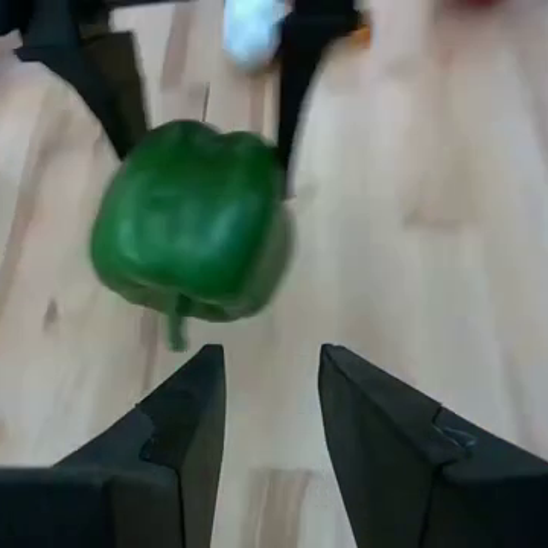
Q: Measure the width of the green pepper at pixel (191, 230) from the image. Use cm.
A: Approximately 7.6 cm.
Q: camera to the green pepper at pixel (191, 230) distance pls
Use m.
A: Around 0.169 m.
